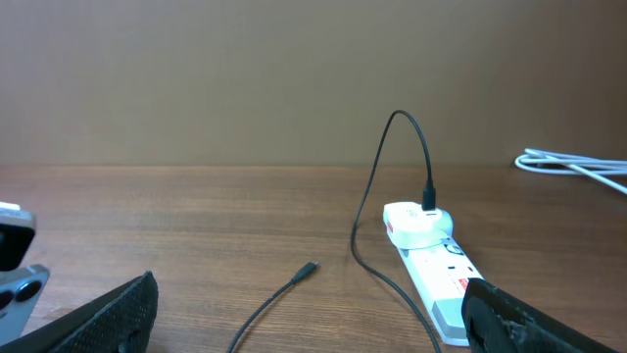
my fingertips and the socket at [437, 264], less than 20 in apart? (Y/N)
Y.

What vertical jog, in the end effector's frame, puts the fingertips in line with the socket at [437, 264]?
Down by 5.8 in.

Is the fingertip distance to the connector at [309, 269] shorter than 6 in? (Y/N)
N.

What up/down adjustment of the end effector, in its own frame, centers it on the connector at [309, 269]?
Down by 6.9 in.

